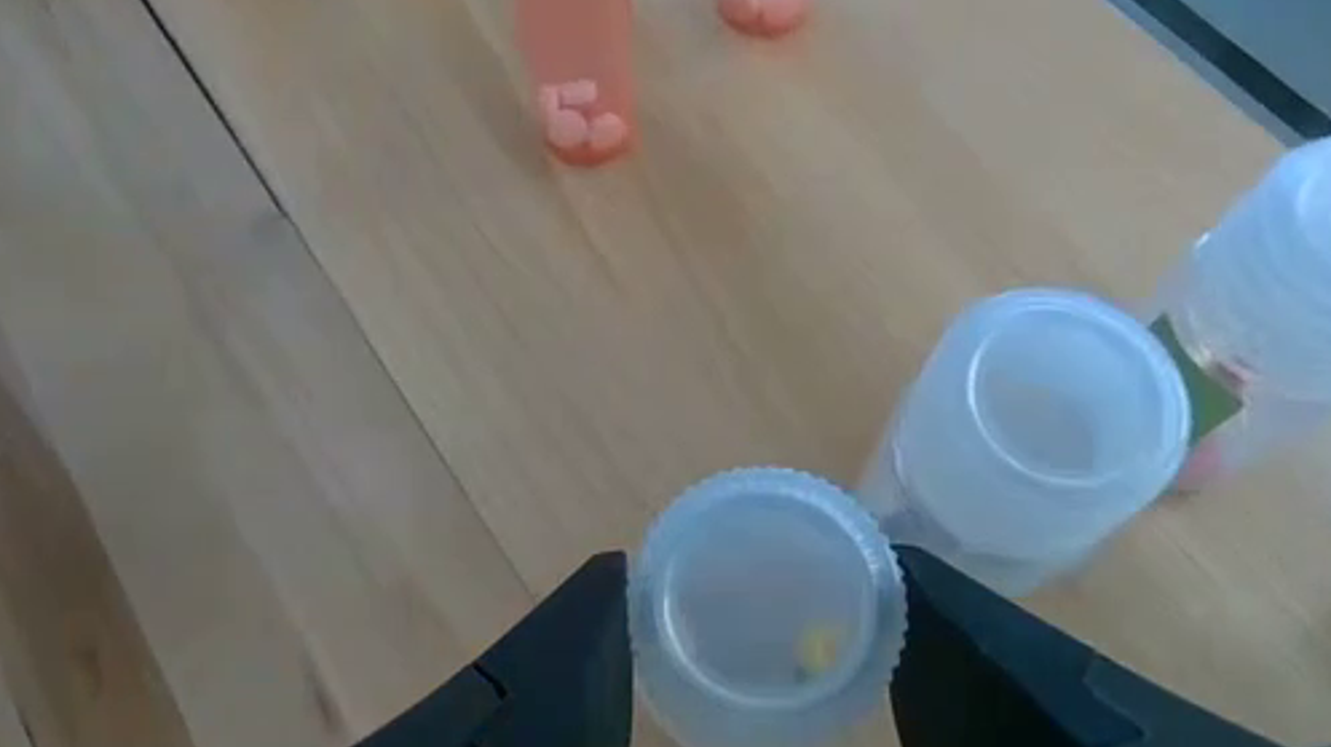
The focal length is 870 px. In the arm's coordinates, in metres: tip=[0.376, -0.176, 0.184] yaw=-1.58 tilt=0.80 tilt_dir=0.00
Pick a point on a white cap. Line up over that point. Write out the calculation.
White cap: pixel (764, 614)
Going straight down, the gripper lands at: (764, 586)
Gap right in the picture ≈ -0.001 m
Gap up in the picture ≈ -0.006 m
Picture right, in the arm's axes = (cos(yaw), sin(yaw)) = (cos(-1.58), sin(-1.58)) = (-0.009, -1.000)
Picture up, in the arm's axes = (-sin(yaw), cos(yaw)) = (1.000, -0.009)
Move = gap right × picture right + gap up × picture up = -0.001 × (-0.009, -1.000) + (-0.006) × (1.000, -0.009) = (-0.006, 0.001) m
Target = tip + move = (0.376, -0.176) + (-0.006, 0.001) = (0.370, -0.175) m
Length of the move = √((-0.006)² + 0.001²) = 0.006 m
Lined up to begin with (within 0.02 m)? 0.006 < 0.02, so yes
